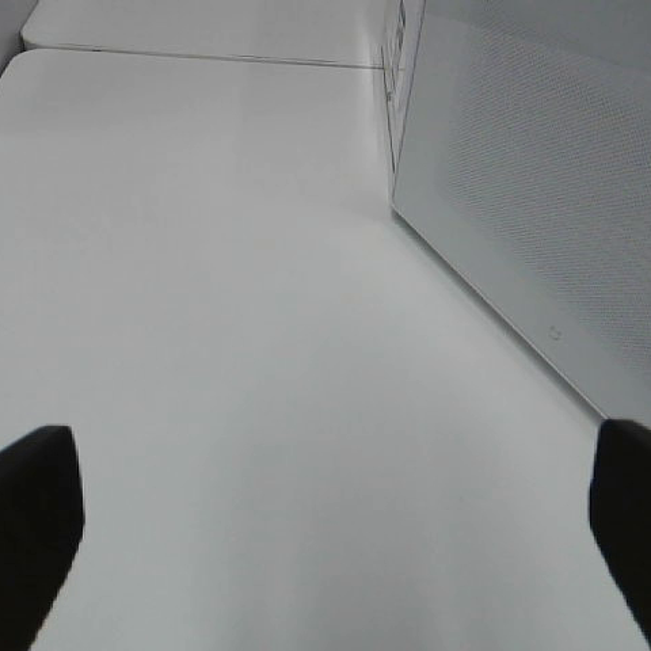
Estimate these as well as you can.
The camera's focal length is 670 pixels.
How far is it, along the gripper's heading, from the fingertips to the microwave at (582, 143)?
24.7 centimeters.
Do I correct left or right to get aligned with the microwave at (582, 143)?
Right.
